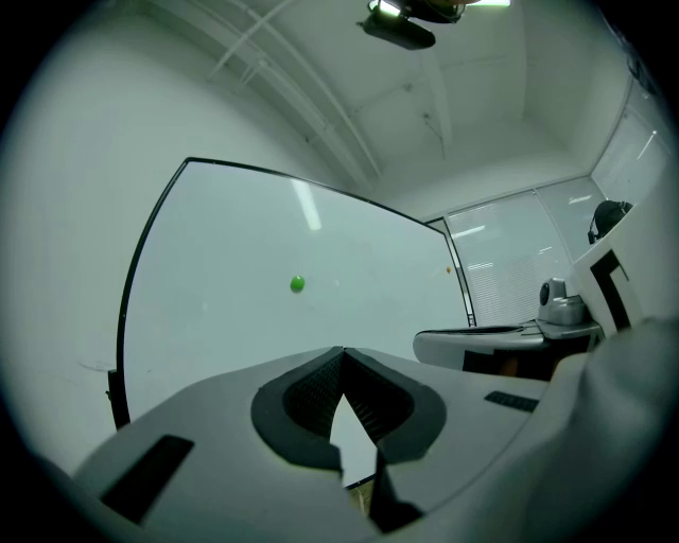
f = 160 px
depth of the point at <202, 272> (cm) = 25.4
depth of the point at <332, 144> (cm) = 169.4
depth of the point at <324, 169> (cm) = 212.1
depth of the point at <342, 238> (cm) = 45.8
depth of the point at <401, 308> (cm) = 47.7
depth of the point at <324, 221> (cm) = 44.8
